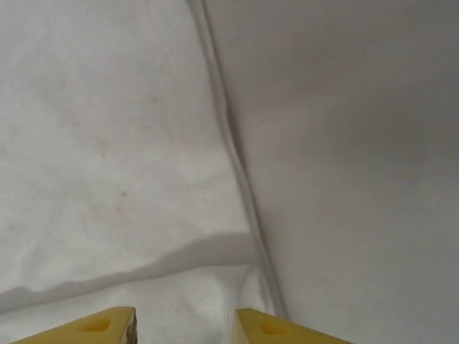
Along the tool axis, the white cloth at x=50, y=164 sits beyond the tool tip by 91 millimetres.
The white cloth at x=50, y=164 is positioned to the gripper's left.
